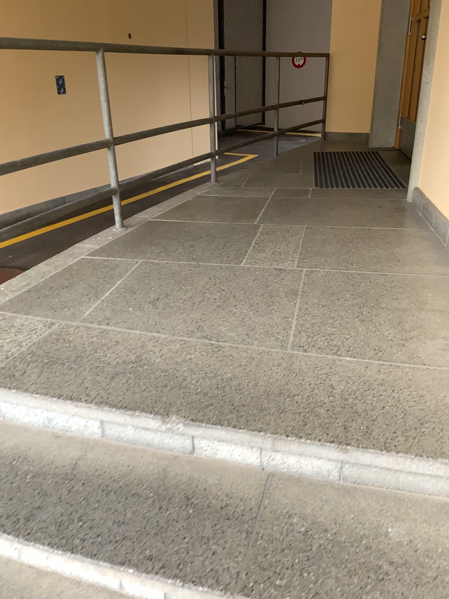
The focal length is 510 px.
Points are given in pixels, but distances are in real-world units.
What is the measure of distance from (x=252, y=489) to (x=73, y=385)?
22.9 inches

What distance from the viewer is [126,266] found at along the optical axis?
2302 millimetres

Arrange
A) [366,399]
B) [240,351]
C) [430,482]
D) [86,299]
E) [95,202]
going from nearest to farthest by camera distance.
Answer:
1. [430,482]
2. [366,399]
3. [240,351]
4. [86,299]
5. [95,202]

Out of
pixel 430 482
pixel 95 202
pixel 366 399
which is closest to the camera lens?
pixel 430 482

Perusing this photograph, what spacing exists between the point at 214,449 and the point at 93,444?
347 millimetres

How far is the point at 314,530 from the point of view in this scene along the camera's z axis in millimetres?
1146

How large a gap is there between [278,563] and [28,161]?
178 centimetres

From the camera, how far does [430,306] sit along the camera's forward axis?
1825 mm

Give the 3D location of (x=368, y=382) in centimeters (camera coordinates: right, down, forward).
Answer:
(40, 23, 142)

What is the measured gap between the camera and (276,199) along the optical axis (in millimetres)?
3372

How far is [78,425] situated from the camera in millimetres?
1449

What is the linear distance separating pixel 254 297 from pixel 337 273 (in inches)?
17.1

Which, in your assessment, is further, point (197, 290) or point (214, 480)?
point (197, 290)

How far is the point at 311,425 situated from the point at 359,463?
0.46 ft

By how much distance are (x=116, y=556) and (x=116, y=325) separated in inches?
32.9

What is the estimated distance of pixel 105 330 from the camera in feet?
5.74

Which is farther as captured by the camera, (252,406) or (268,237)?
(268,237)

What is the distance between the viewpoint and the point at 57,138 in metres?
2.28

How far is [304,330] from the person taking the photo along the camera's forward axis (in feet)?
5.61

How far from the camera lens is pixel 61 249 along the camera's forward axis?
247 cm

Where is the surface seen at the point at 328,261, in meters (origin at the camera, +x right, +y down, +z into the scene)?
(0.47, -0.17, 2.31)

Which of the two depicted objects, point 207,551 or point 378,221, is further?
point 378,221

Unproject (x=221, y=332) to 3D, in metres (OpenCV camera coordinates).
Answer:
(-0.01, 0.11, 1.71)
